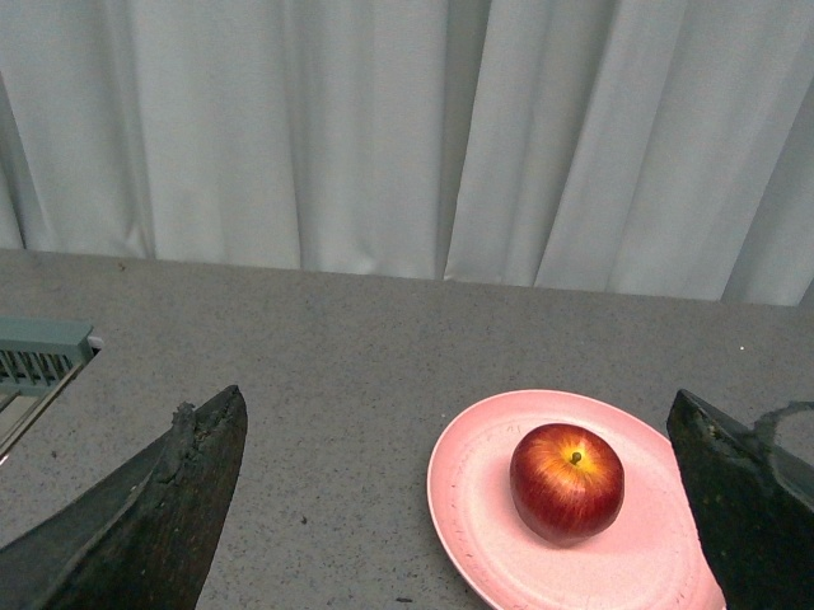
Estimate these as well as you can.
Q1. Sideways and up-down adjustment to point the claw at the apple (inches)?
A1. 4.0 inches to the right and 8.0 inches down.

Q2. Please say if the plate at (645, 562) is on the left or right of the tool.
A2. Right.

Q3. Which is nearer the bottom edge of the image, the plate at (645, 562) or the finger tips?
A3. The plate at (645, 562).

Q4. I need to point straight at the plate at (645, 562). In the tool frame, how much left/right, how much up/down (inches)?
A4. 6.5 inches to the right and 10.9 inches down.

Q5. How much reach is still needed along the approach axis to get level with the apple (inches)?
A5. 6.6 inches.

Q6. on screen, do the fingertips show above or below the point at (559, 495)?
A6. Above.

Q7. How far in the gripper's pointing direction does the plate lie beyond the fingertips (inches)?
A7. 5.9 inches.

